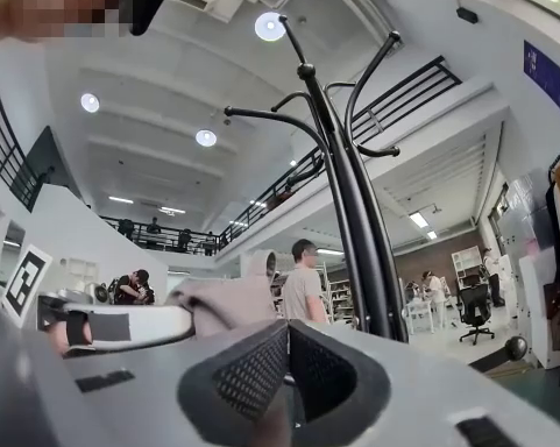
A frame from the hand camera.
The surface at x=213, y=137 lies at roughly 13.4 feet from the camera.
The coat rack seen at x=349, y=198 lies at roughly 0.7 feet from the camera.
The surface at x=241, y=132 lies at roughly 17.2 feet from the camera.
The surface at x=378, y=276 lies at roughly 0.6 feet from the camera.
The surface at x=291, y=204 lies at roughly 10.1 feet from the camera.
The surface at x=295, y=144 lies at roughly 12.9 feet from the camera.
